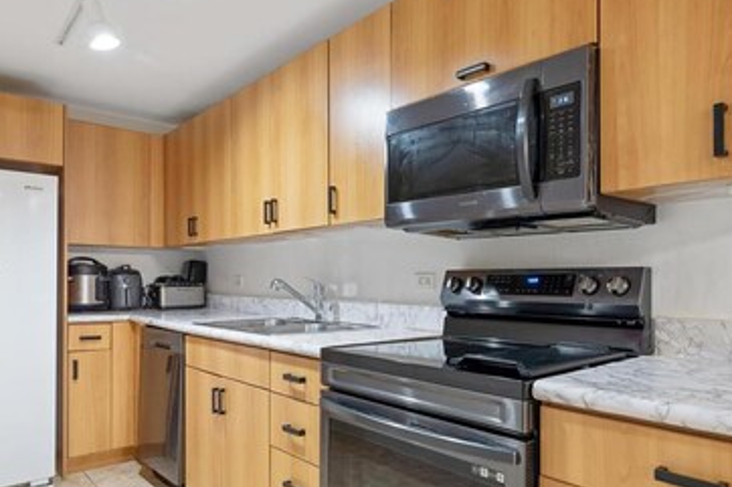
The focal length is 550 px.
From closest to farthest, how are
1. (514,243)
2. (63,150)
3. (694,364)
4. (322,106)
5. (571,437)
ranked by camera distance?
(571,437)
(694,364)
(514,243)
(322,106)
(63,150)

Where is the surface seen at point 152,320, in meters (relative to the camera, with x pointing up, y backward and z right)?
(-0.44, -3.16, -1.21)

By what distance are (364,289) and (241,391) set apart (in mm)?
762

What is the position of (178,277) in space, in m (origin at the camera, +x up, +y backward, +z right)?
(-0.26, -4.02, -1.34)

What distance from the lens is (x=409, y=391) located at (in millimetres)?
1429

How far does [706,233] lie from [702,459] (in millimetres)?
804

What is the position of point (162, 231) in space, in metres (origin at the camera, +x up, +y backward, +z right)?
(0.08, -3.90, -1.41)

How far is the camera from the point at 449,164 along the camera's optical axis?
5.71 ft

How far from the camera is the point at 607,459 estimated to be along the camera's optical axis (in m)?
1.07

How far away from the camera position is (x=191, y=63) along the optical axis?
9.94 feet

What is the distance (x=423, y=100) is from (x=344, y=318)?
1296 mm

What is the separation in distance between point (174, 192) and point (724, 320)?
10.7 ft

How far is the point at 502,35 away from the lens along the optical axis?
1.64 m

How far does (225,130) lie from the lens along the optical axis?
313 centimetres

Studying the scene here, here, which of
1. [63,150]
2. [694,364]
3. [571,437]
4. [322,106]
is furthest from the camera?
[63,150]

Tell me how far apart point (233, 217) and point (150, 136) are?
130 centimetres

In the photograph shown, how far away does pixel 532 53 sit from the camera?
156cm

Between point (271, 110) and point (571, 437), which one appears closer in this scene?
point (571, 437)

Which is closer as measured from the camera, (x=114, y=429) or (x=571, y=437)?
(x=571, y=437)

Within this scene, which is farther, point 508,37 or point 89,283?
point 89,283

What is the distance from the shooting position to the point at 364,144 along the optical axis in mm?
2115

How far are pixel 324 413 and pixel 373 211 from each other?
0.77m

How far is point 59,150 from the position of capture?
3246 millimetres
